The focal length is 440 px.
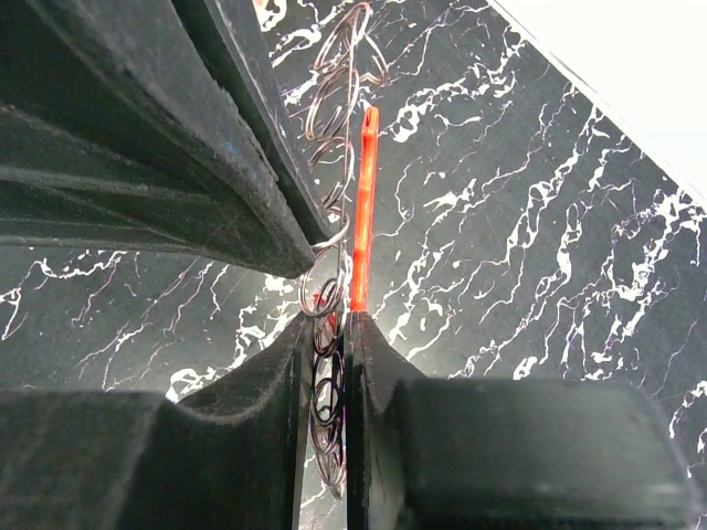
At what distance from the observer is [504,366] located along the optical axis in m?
0.421

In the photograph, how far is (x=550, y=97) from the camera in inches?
18.68

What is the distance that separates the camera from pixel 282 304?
15.14 inches

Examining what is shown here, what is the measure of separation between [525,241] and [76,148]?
434mm

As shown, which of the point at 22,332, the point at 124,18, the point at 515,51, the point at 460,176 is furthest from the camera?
the point at 515,51

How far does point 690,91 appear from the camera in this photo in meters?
0.445

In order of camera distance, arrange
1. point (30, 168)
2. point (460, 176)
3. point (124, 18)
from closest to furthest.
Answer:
point (124, 18)
point (30, 168)
point (460, 176)

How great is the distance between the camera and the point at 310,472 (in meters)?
0.372

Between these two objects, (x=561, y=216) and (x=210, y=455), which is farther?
(x=561, y=216)

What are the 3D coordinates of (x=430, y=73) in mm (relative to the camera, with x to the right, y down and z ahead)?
(78, -202, 447)

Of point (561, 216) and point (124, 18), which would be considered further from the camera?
point (561, 216)

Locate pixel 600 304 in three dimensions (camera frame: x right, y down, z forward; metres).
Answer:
(0.258, 0.037, 0.452)

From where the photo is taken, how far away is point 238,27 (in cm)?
6.7

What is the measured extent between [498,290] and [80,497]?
433 millimetres

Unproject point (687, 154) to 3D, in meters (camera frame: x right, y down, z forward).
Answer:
(0.381, -0.132, 0.491)

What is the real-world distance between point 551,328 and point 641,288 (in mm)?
121

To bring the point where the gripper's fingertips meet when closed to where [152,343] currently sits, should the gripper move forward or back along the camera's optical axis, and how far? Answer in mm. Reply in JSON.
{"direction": "forward", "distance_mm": 209}

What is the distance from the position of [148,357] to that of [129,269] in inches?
2.94

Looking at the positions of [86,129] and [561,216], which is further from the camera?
[561,216]

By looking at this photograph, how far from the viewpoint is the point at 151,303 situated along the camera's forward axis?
1.189 ft

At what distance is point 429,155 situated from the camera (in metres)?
0.434

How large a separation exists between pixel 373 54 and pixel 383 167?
11.5cm

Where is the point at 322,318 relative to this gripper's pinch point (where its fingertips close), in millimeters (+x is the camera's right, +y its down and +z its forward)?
(-2, -1, -14)

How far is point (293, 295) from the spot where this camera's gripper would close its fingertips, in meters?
0.243

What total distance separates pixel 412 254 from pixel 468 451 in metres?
0.390

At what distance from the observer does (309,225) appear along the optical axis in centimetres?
10.5

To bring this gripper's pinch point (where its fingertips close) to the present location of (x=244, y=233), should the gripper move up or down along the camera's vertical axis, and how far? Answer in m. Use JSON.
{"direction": "up", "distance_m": 0.024}
